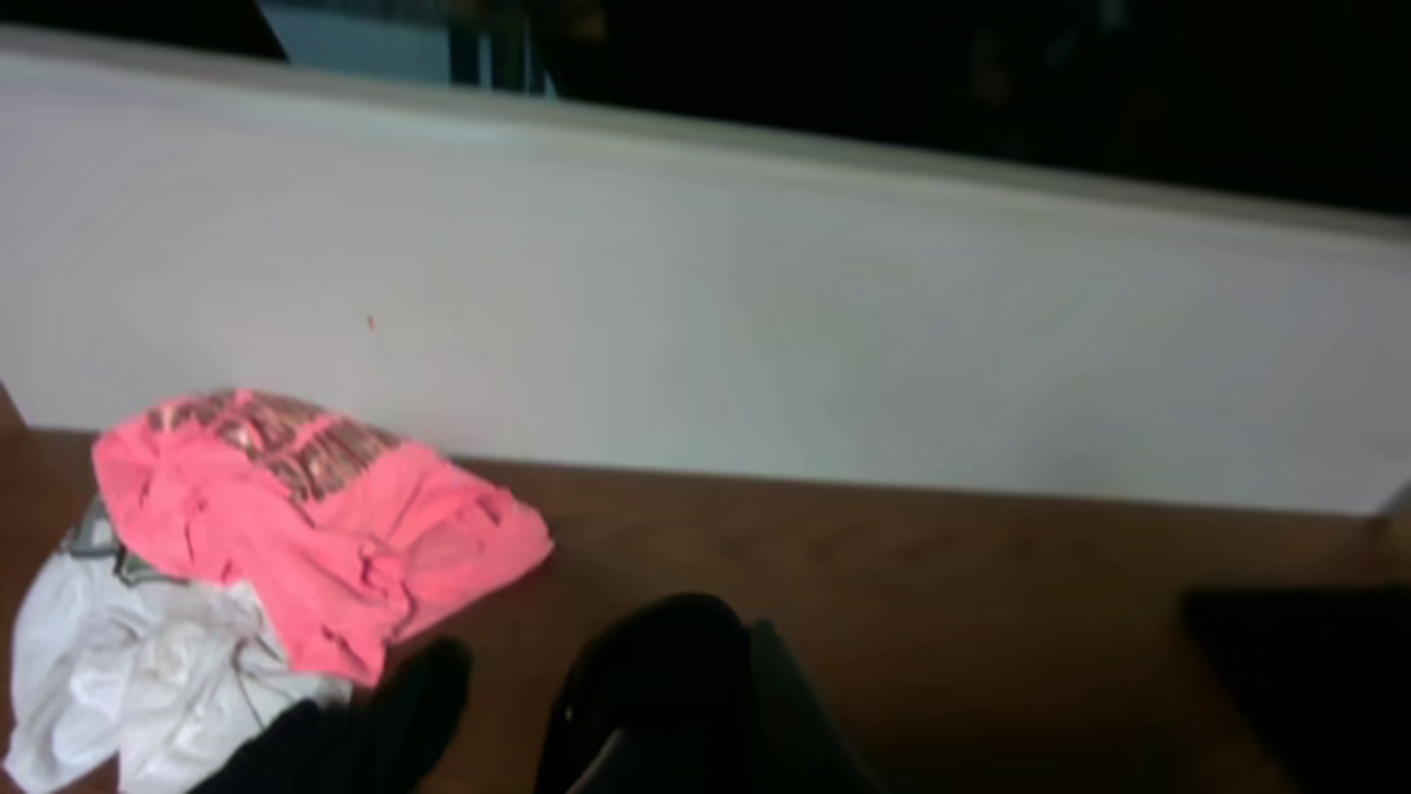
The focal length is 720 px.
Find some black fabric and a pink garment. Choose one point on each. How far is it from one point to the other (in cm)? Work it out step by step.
Black fabric: at (1306, 647), depth ~ 68.9 cm
Pink garment: at (261, 492), depth ~ 64.3 cm
Gap in the image plane ~ 99.8 cm
Depth gap = 68.9 - 64.3 = 4.6 cm
Distance = sqrt(gap in the image plane**2 + depth gap**2) = sqrt(99.8**2 + 4.6**2) = 99.9 cm
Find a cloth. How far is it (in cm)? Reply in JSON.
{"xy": [155, 680], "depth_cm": 51.9}
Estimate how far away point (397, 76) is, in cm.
55.8
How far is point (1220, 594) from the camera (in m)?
0.76
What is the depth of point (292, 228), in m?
0.60
